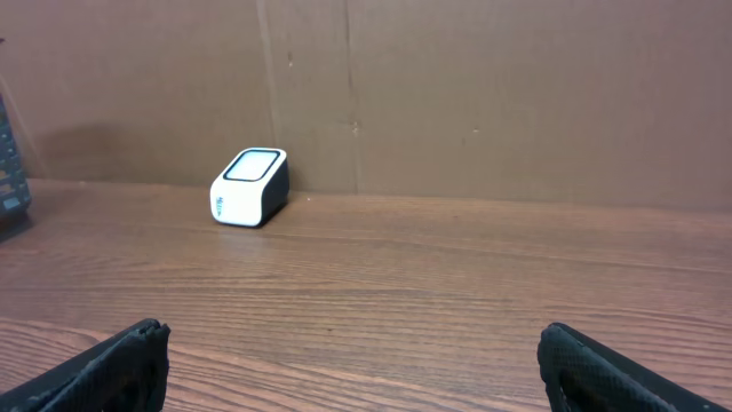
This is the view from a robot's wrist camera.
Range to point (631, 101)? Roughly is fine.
roughly 51 centimetres
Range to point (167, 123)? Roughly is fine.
roughly 70 centimetres
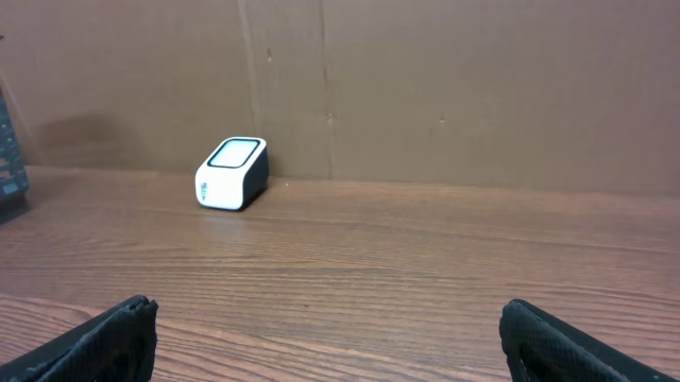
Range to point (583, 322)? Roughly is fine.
roughly 32 centimetres
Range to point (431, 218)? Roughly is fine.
roughly 51 centimetres
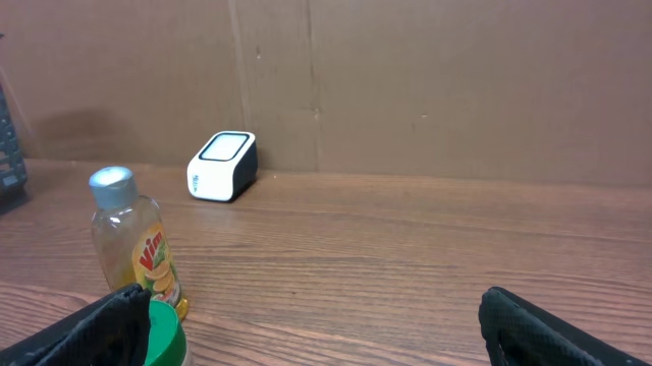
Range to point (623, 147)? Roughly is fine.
roughly 52 centimetres
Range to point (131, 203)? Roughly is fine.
roughly 27 centimetres
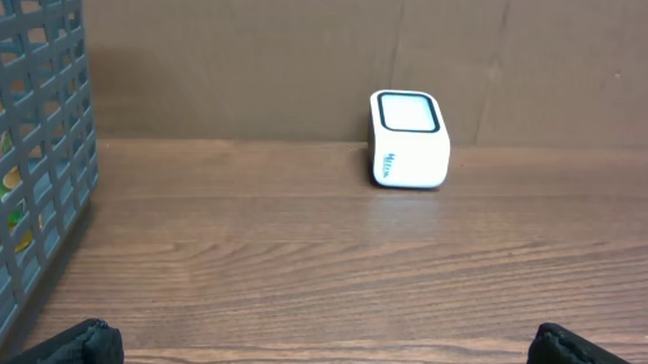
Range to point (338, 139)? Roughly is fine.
roughly 64 centimetres
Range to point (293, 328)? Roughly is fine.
roughly 31 centimetres
